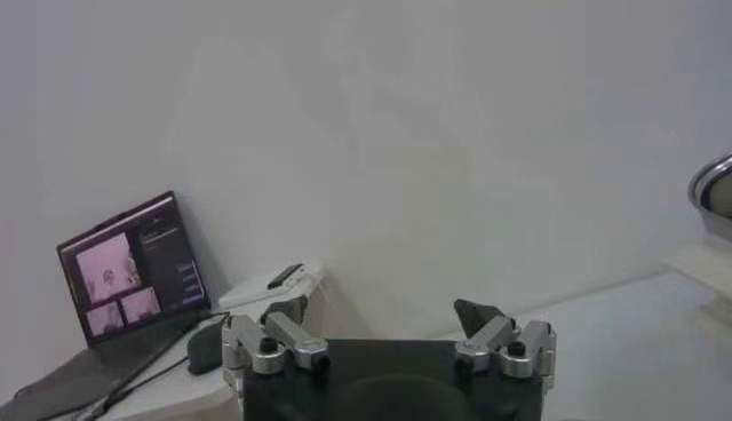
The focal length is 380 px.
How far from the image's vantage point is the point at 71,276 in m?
0.868

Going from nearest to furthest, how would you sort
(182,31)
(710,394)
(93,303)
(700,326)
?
(710,394) → (700,326) → (182,31) → (93,303)

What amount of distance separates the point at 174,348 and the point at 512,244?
1.947 feet

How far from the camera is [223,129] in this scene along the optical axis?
2.355 feet

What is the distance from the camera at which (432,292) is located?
0.694 metres

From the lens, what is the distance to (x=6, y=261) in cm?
92.8

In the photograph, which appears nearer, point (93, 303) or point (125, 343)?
point (125, 343)

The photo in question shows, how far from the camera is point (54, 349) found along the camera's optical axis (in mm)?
964

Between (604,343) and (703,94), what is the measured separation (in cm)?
38.5

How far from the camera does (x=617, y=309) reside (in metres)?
0.559

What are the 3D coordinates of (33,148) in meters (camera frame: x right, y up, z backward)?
(-0.743, 0.142, -0.828)

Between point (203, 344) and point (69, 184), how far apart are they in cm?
61.4

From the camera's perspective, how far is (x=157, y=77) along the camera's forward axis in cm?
72.4

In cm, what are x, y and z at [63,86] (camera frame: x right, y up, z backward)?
(-63.4, 26.1, -77.5)

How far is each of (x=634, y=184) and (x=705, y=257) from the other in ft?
1.121

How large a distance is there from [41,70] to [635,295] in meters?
1.186

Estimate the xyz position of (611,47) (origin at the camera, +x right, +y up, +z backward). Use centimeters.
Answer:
(35.9, 24.3, -54.9)

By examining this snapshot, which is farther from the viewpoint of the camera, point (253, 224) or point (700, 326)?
point (253, 224)

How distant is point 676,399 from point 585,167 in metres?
0.334

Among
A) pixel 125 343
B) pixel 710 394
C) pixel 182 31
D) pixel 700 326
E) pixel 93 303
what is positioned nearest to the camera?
pixel 710 394

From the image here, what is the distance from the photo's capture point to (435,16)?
592mm

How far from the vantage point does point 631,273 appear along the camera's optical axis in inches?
23.99
